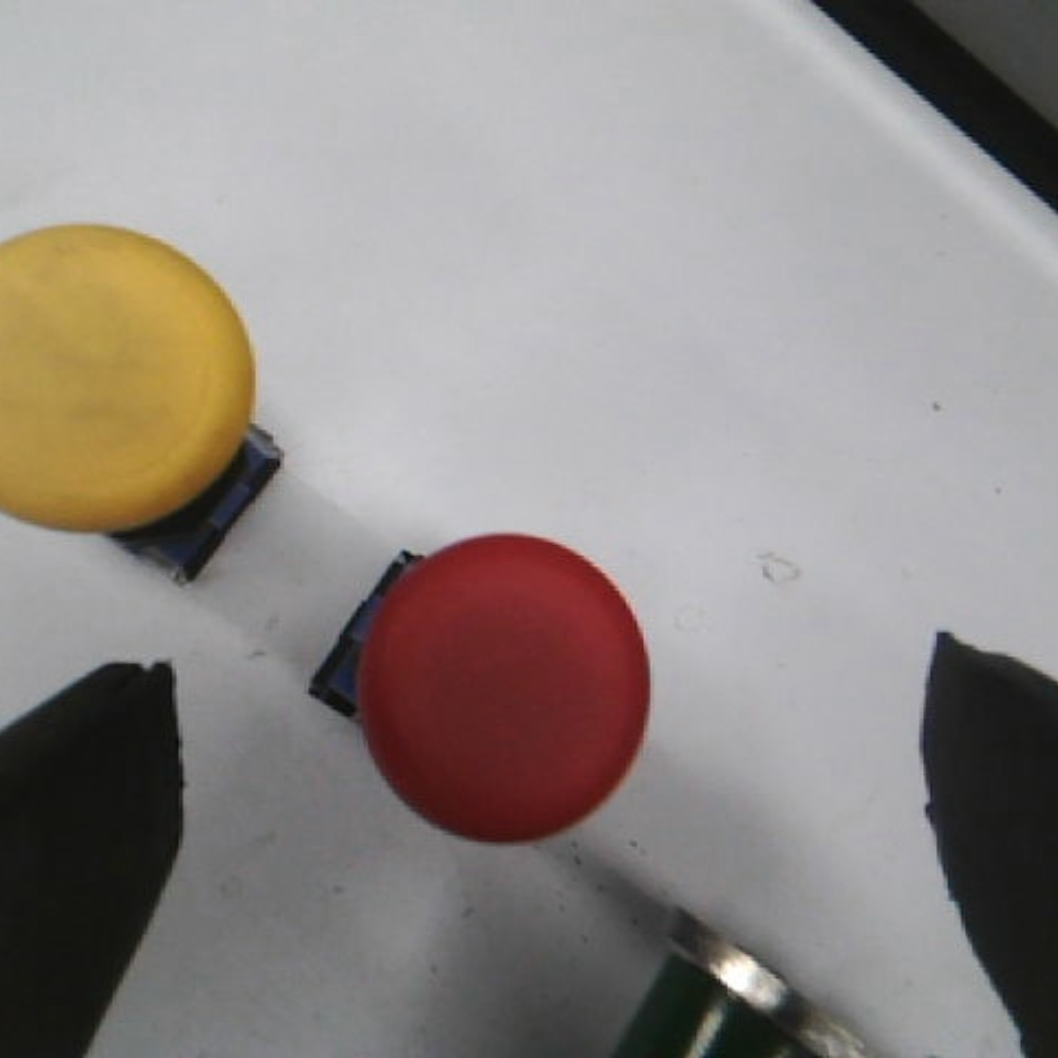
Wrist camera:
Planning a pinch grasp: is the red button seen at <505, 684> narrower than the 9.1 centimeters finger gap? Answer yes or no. Yes
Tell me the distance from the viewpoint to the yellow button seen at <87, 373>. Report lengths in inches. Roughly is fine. In camera coordinates, the yellow button seen at <87, 373> has a depth of 5 inches.
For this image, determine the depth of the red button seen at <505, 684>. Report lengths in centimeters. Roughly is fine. The distance from the camera to the red button seen at <505, 684> is 14 centimeters.
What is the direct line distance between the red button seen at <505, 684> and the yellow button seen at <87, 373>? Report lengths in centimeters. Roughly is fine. Measured in 3D, the distance from the red button seen at <505, 684> to the yellow button seen at <87, 373> is 6 centimeters.
